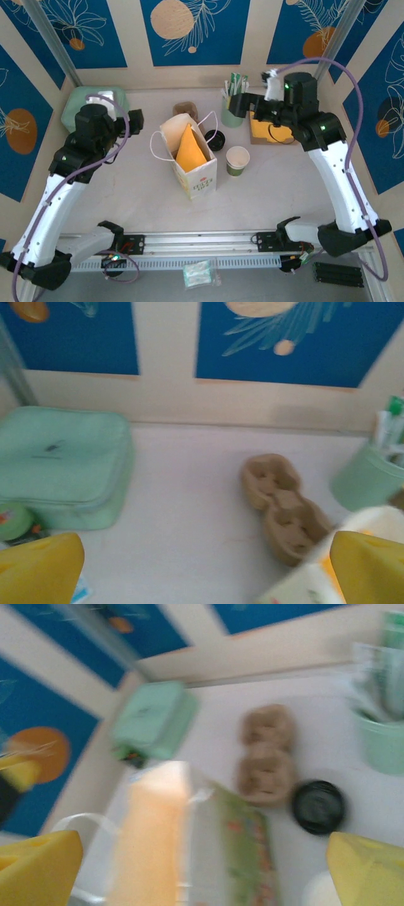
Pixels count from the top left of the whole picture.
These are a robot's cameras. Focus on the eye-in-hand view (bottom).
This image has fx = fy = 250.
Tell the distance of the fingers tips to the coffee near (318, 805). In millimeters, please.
Distance from the fingertips to the coffee near (318, 805): 391 millimetres.

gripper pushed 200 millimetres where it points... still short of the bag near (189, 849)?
no

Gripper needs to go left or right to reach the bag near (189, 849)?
In this image, the bag near (189, 849) sits on the gripper's left.

